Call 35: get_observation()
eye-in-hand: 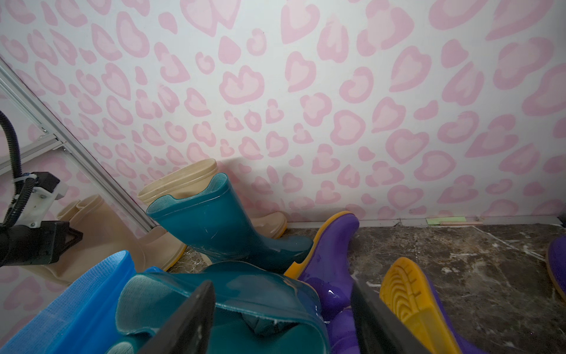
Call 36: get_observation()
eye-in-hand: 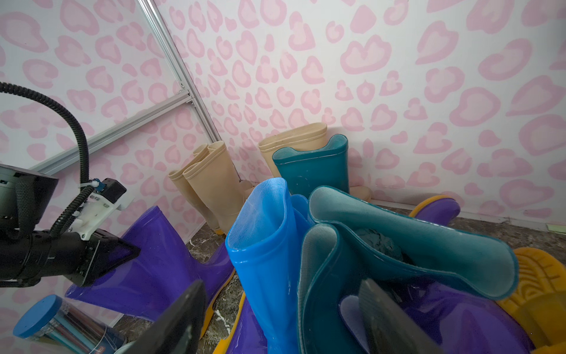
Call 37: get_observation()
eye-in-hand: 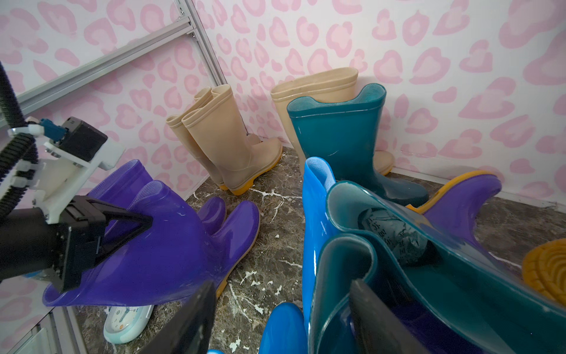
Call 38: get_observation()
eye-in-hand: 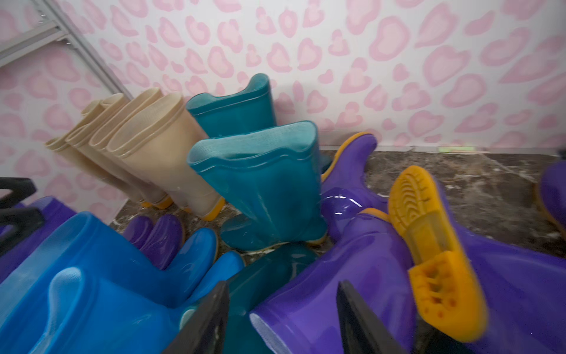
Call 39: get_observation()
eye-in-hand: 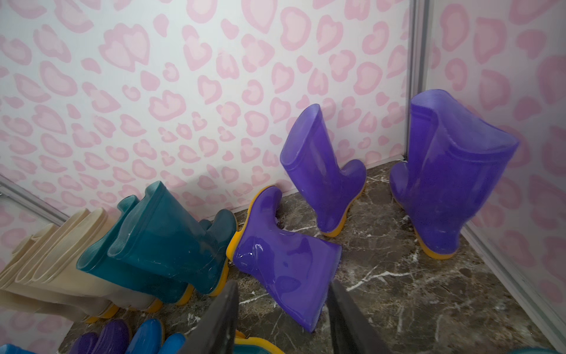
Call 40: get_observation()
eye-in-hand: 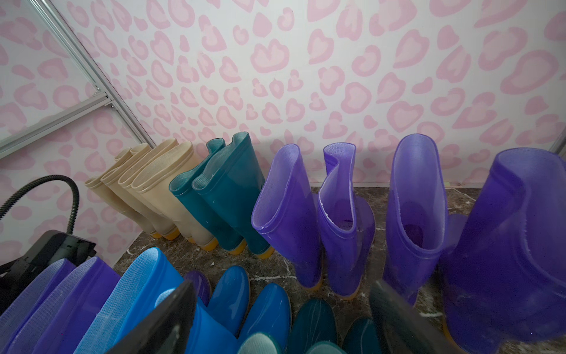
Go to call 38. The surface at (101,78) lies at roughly 61.4cm from the camera.
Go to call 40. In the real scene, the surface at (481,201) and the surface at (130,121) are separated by 97.6cm, point to point.
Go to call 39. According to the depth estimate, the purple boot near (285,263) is 46.0cm from the camera.
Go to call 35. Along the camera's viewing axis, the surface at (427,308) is 22.3cm out.
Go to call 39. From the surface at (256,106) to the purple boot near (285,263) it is 37.4cm.
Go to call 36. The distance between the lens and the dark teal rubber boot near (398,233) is 20.3cm.
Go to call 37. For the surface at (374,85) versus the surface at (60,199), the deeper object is the surface at (374,85).
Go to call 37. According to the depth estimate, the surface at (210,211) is 55.8cm from the camera.
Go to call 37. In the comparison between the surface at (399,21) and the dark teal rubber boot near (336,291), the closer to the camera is the dark teal rubber boot near (336,291).
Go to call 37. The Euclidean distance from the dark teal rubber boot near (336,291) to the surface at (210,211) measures 48.1cm.
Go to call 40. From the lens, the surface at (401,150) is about 27.7cm away.
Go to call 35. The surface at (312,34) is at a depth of 33.0cm.
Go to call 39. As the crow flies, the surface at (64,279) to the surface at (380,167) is 78.8cm.
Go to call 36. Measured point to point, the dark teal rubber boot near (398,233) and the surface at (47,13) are 81.9cm apart.
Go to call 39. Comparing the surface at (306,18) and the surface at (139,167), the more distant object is the surface at (139,167).
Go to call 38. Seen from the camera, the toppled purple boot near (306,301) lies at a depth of 22.8cm.
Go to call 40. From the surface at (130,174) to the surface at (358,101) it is 57.6cm.
